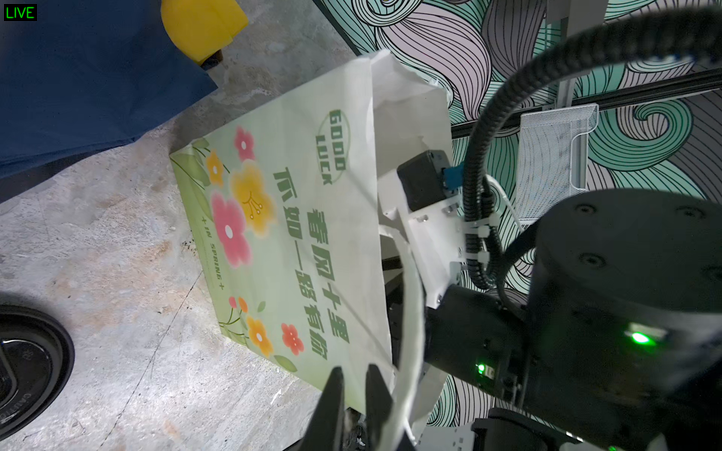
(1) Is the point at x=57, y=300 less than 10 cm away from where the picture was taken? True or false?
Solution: false
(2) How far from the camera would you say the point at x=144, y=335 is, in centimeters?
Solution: 26
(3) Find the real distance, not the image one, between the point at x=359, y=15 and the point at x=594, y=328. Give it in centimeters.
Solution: 63
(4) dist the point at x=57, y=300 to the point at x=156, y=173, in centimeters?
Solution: 13
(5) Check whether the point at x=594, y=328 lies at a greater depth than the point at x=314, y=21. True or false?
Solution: false
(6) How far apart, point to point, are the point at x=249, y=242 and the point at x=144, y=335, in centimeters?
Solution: 16
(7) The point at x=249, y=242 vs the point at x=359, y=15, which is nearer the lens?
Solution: point at x=249, y=242
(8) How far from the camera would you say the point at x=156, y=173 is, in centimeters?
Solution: 27
